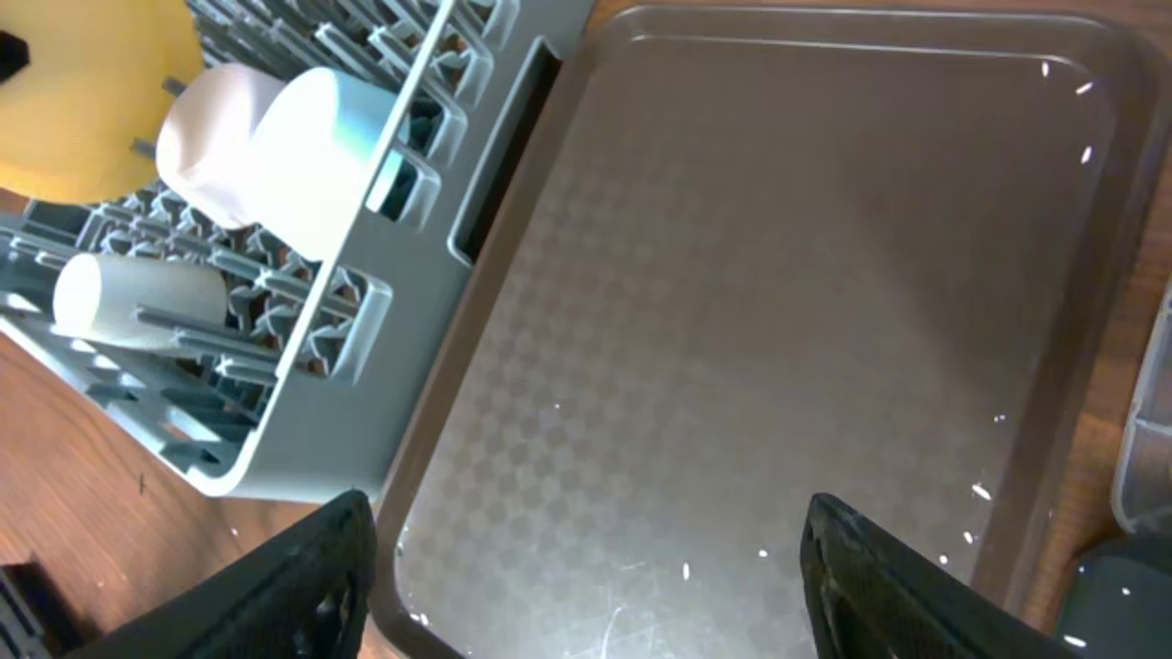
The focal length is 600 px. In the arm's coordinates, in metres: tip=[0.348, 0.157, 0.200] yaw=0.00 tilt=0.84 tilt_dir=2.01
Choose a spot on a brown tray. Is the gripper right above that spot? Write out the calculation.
Brown tray: pixel (803, 266)
Spot straight below the gripper: (773, 528)
Gap right in the image ≈ 0.026 m
Gap up in the image ≈ 0.125 m
Image right, in the arm's axes = (cos(yaw), sin(yaw)) = (cos(0.00), sin(0.00)) = (1.000, 0.000)
Image up, in the arm's axes = (-sin(yaw), cos(yaw)) = (0.000, 1.000)
Move = gap right × image right + gap up × image up = 0.026 × (1.000, 0.000) + 0.125 × (0.000, 1.000) = (0.026, 0.125) m
New position = tip + move = (0.348, 0.157) + (0.026, 0.125) = (0.374, 0.282) m
Distance to move = √(0.026² + 0.125²) = 0.128 m
Lined up (within 0.02 m)? 0.128 ≥ 0.02, so no
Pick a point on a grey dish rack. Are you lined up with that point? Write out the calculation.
Grey dish rack: pixel (275, 414)
Spot straight below the gripper: (773, 528)
Gap right in the image ≈ -0.220 m
Gap up in the image ≈ 0.053 m
Image right, in the arm's axes = (cos(yaw), sin(yaw)) = (cos(0.00), sin(0.00)) = (1.000, 0.000)
Image up, in the arm's axes = (-sin(yaw), cos(yaw)) = (0.000, 1.000)
Move = gap right × image right + gap up × image up = -0.220 × (1.000, 0.000) + 0.053 × (0.000, 1.000) = (-0.220, 0.053) m
New position = tip + move = (0.348, 0.157) + (-0.220, 0.053) = (0.128, 0.210) m
Distance to move = √((-0.220)² + 0.053²) = 0.226 m
Lined up (within 0.02 m)? 0.226 ≥ 0.02, so no
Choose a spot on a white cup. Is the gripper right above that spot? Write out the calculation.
White cup: pixel (107, 282)
Spot straight below the gripper: (773, 528)
Gap right in the image ≈ -0.398 m
Gap up in the image ≈ 0.152 m
Image right, in the arm's axes = (cos(yaw), sin(yaw)) = (cos(0.00), sin(0.00)) = (1.000, 0.000)
Image up, in the arm's axes = (-sin(yaw), cos(yaw)) = (0.000, 1.000)
Move = gap right × image right + gap up × image up = -0.398 × (1.000, 0.000) + 0.152 × (0.000, 1.000) = (-0.398, 0.152) m
New position = tip + move = (0.348, 0.157) + (-0.398, 0.152) = (-0.050, 0.309) m
Distance to move = √((-0.398)² + 0.152²) = 0.426 m
Lined up (within 0.02 m)? 0.426 ≥ 0.02, so no
